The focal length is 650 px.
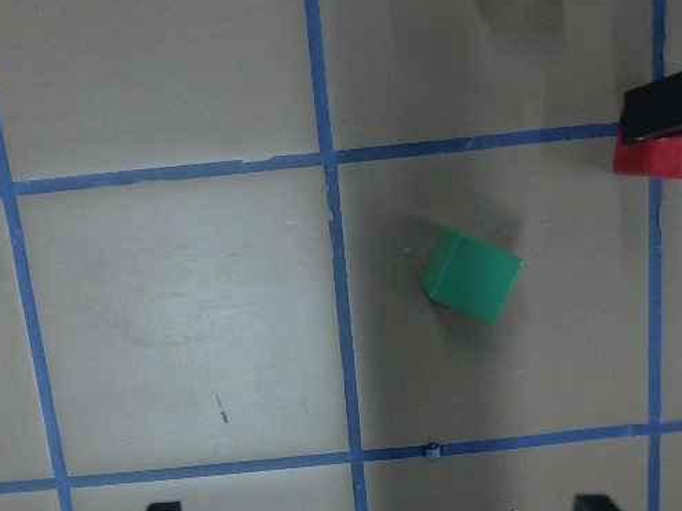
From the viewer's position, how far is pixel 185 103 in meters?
0.46

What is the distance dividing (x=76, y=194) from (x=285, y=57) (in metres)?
0.18

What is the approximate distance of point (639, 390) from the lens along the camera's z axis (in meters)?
0.51

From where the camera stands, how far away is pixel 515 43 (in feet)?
1.51

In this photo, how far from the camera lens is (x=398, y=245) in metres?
0.48

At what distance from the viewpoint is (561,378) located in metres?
0.51

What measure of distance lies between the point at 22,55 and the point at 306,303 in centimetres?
26.7

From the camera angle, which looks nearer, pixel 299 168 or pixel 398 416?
pixel 299 168

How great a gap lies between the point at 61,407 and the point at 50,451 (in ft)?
0.13

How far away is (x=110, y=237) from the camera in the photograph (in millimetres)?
478

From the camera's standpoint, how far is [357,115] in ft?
1.53

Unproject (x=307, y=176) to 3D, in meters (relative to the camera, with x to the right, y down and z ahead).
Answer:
(-0.024, -0.057, 0.473)

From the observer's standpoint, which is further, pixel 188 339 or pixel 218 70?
pixel 188 339

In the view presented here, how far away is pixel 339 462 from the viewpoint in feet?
1.69

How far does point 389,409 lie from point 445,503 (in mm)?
96

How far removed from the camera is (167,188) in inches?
18.58

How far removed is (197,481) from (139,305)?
6.02 inches

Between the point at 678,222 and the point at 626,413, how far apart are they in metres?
0.16

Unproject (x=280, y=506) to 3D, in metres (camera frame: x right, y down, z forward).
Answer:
(-0.050, 0.206, 0.521)

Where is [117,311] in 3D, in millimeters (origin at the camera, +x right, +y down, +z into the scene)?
(-171, 43, 488)

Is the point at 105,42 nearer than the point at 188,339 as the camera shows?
Yes
